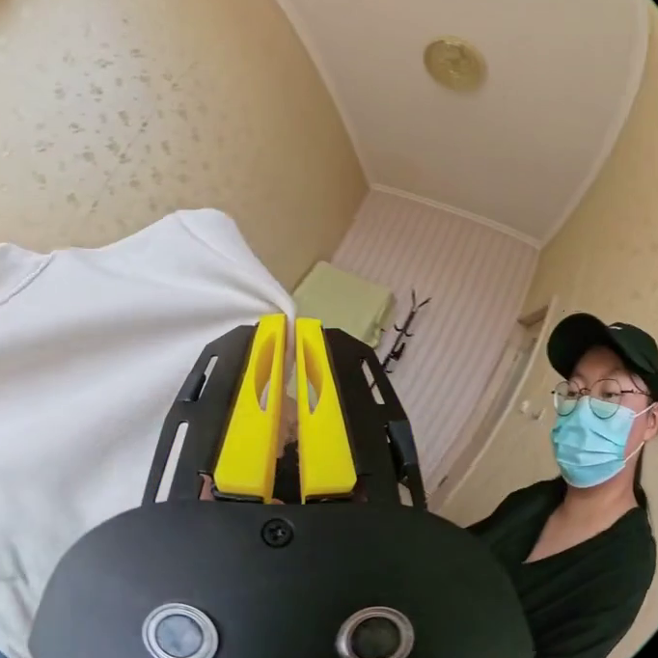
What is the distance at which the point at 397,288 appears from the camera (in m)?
2.812

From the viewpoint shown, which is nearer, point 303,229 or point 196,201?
point 196,201

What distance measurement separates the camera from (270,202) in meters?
1.908

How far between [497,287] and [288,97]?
259.6 cm

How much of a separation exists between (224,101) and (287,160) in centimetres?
70.8

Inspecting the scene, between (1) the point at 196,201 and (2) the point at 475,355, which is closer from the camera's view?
(1) the point at 196,201

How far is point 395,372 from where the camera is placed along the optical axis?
2635 mm

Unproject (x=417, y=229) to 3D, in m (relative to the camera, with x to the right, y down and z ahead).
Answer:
(1.009, -1.097, 2.865)

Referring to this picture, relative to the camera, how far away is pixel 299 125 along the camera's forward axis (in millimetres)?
1775

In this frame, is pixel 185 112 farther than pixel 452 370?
No

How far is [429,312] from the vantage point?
2699mm

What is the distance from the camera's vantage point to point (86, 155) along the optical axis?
785 mm

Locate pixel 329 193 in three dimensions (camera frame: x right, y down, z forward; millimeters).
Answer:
(31, -1305, 2445)

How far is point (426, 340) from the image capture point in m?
2.658

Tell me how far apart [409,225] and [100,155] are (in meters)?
2.889

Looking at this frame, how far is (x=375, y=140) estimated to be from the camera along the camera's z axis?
2.223m

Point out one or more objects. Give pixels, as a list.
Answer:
- white long sleeve (65, 389)

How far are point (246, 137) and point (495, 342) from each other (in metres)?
2.804
